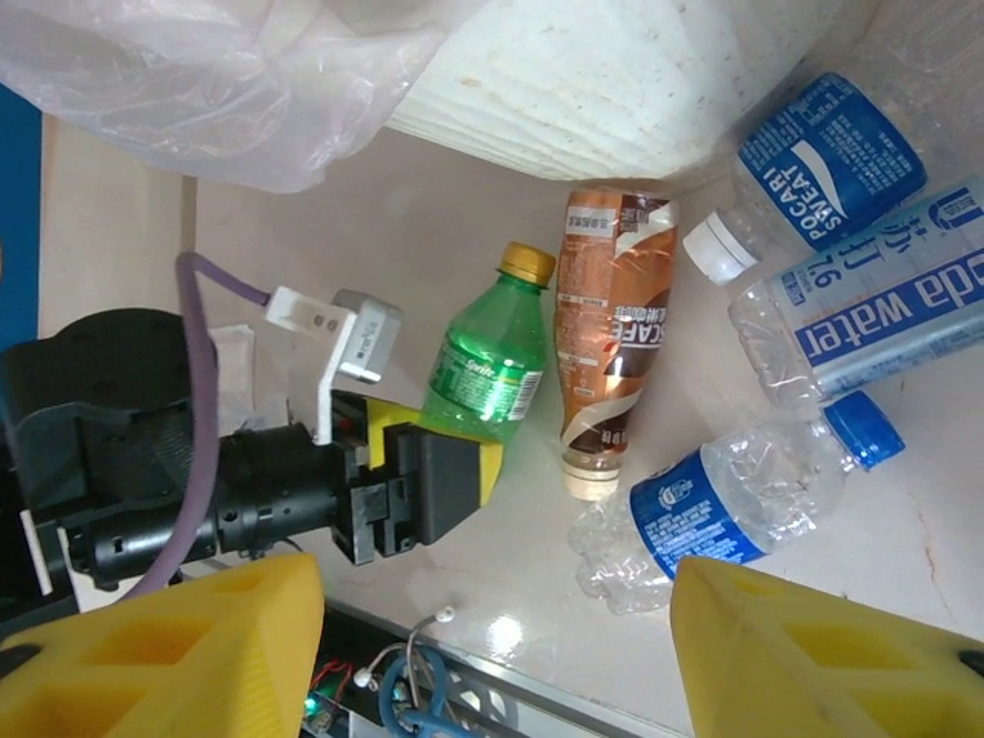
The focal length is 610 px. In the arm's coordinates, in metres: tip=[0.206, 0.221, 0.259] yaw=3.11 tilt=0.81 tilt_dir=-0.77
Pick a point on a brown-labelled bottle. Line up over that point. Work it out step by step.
Brown-labelled bottle: at (612, 331)
Spot straight below the gripper: (792, 468)
Error right in the image: about -0.079 m
Error up in the image: about 0.062 m
Image right, in the arm's axes = (cos(yaw), sin(yaw)) = (cos(3.11), sin(3.11)) = (-1.000, 0.032)
Image up, in the arm's axes = (-sin(yaw), cos(yaw)) = (-0.032, -1.000)
Move = error right * image right + error up * image up = -0.079 * (-1.000, 0.032) + 0.062 * (-0.032, -1.000) = (0.077, -0.065) m
Target = tip + move = (0.206, 0.221) + (0.077, -0.065) = (0.283, 0.156) m
Distance to move = sqrt(0.077^2 + (-0.065)^2) = 0.101 m
Lined up before moving (within 0.02 m)? 0.101 >= 0.02, so no
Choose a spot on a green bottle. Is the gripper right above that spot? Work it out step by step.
Green bottle: at (492, 369)
Spot straight below the gripper: (792, 468)
Error right in the image: about -0.146 m
Error up in the image: about 0.044 m
Image right, in the arm's axes = (cos(yaw), sin(yaw)) = (cos(3.11), sin(3.11)) = (-1.000, 0.032)
Image up, in the arm's axes = (-sin(yaw), cos(yaw)) = (-0.032, -1.000)
Move = error right * image right + error up * image up = -0.146 * (-1.000, 0.032) + 0.044 * (-0.032, -1.000) = (0.145, -0.049) m
Target = tip + move = (0.206, 0.221) + (0.145, -0.049) = (0.351, 0.172) m
Distance to move = sqrt(0.145^2 + (-0.049)^2) = 0.153 m
Lined up (within 0.02 m)? 0.153 >= 0.02, so no
